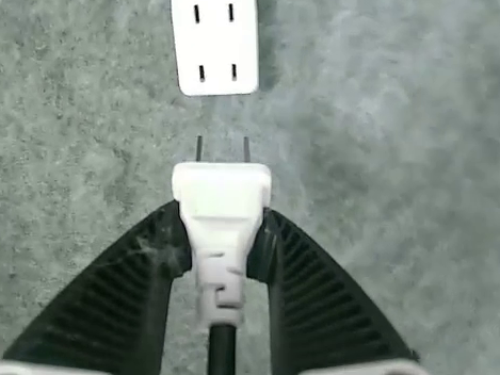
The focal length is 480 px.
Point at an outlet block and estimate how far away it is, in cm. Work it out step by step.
Location: (213, 23)
Opposite edges: (171, 15), (255, 10)
Apparent size = √((255 − 171)² + (15 − 10)²) = 84 px
Real size ≈ 3.0 cm
Distance = focal length × real size / apparent size = 480 × 3.0 / 84 = 17.1 cm
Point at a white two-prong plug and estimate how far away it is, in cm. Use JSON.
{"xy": [222, 193], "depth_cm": 11.5}
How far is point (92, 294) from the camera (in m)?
0.093
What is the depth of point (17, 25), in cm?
18.8
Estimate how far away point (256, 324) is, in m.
0.258
